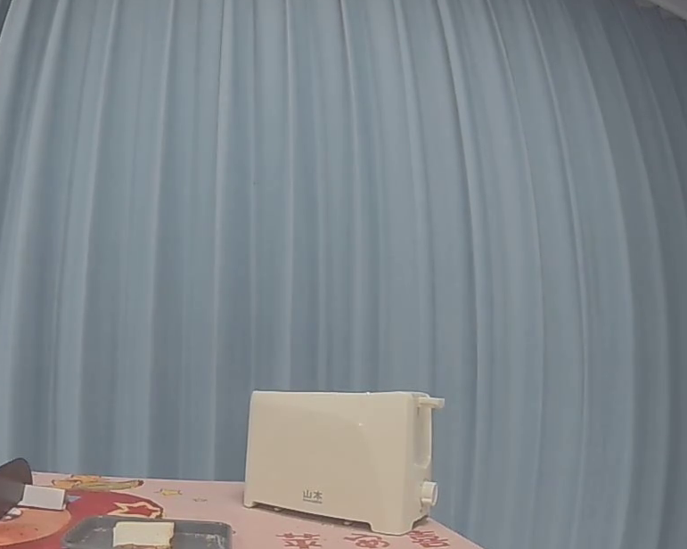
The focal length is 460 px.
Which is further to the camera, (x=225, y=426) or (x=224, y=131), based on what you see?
(x=224, y=131)

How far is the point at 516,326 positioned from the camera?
4.961 feet

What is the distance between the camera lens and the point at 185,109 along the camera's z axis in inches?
55.66

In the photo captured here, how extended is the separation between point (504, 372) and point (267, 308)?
2.516 ft

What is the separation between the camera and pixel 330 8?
1.651 meters

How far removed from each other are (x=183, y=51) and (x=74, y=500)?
1461 mm

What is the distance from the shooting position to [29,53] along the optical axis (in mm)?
1332

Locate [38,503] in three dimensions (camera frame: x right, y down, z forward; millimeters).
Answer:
(-353, 266, 423)

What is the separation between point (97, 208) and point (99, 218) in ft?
0.114

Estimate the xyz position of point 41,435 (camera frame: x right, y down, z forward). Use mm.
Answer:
(-842, 437, 1069)

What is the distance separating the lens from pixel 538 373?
149.3 cm

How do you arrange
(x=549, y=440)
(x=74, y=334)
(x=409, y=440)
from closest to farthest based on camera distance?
1. (x=409, y=440)
2. (x=74, y=334)
3. (x=549, y=440)

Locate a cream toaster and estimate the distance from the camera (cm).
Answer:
[341, 456], 51.6 cm

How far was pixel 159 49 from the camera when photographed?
4.738 feet

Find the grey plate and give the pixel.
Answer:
[199, 542]

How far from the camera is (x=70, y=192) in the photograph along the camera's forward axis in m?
1.260

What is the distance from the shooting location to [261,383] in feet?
4.093

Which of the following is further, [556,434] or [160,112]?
[556,434]

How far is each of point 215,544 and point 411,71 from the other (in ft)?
5.294
